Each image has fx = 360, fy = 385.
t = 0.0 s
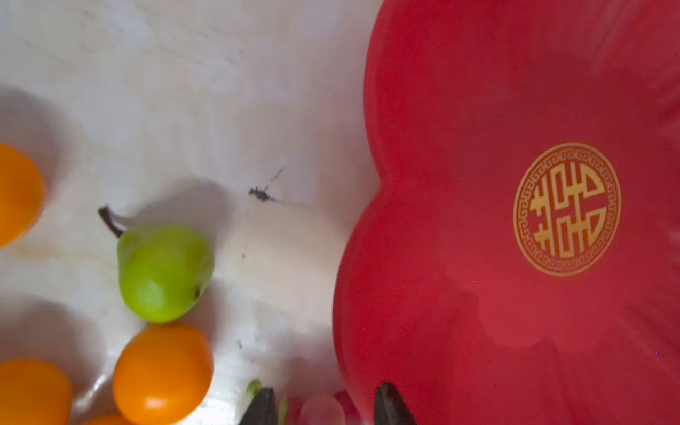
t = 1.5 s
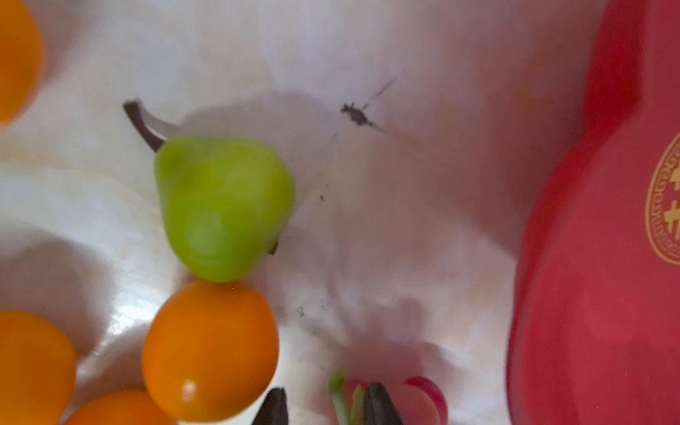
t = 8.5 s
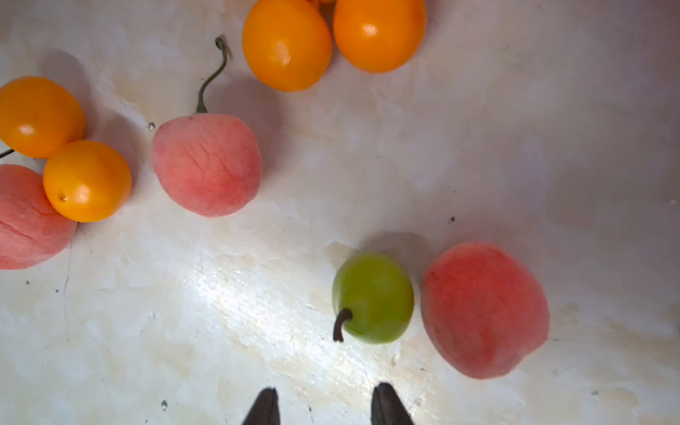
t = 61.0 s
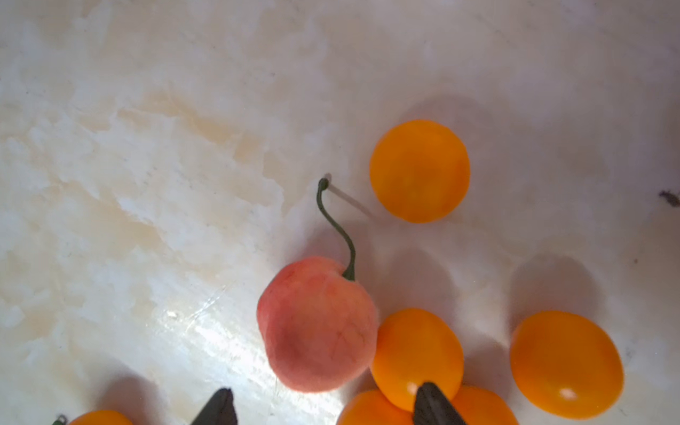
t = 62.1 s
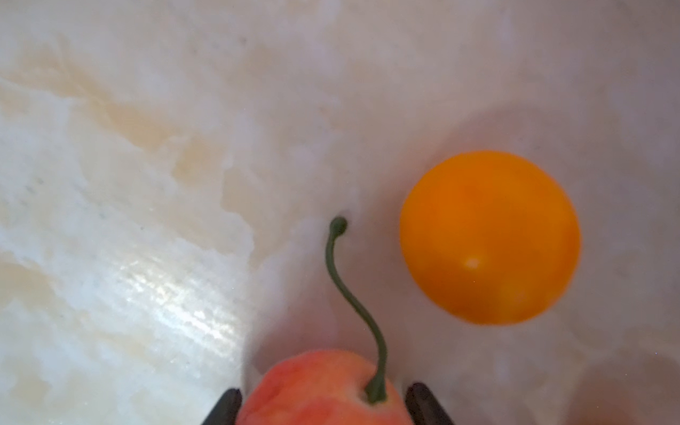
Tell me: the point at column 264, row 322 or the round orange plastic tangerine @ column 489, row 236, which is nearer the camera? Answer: The round orange plastic tangerine @ column 489, row 236.
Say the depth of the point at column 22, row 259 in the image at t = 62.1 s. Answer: Roughly 92 millimeters.
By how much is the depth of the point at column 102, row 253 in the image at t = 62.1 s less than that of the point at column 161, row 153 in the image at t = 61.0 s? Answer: 54 millimeters.
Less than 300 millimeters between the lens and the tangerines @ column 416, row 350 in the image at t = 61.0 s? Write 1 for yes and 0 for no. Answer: 1
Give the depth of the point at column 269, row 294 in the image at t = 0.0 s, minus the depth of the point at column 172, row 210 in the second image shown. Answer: 77 millimeters.
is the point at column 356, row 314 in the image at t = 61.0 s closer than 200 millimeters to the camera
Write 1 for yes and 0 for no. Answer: 1
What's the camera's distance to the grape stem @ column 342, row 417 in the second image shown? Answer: Roughly 112 millimeters.
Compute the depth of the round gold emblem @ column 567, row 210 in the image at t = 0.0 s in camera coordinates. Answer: Roughly 177 millimeters.
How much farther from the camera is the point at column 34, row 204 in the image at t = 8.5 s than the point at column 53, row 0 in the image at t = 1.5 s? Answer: 65 millimeters.
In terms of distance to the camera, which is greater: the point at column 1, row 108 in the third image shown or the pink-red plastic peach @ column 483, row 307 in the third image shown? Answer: The point at column 1, row 108 in the third image shown.
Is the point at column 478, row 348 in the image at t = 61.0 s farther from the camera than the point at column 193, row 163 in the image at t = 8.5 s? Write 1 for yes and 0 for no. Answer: 1
